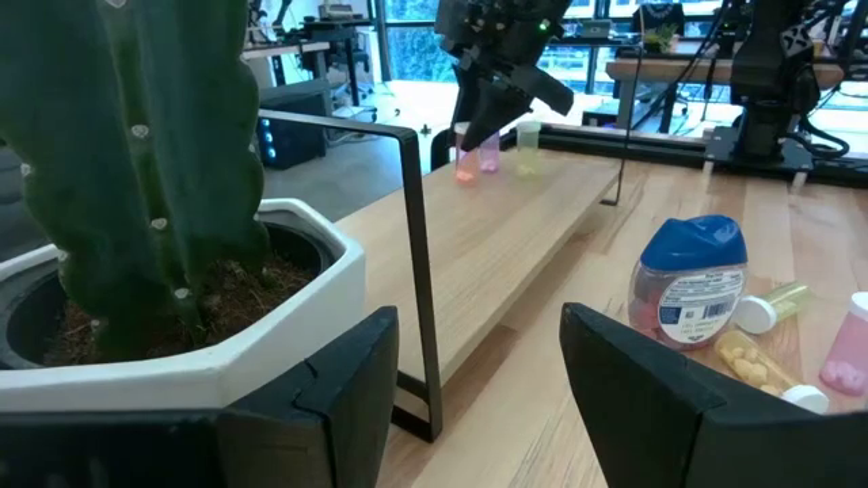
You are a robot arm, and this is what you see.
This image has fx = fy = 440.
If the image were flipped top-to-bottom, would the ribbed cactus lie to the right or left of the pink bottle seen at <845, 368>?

left

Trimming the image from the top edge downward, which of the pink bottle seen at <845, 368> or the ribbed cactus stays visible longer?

the pink bottle

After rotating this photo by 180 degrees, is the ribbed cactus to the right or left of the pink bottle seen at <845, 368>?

right

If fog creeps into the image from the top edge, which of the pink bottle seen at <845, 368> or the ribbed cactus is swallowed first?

the ribbed cactus

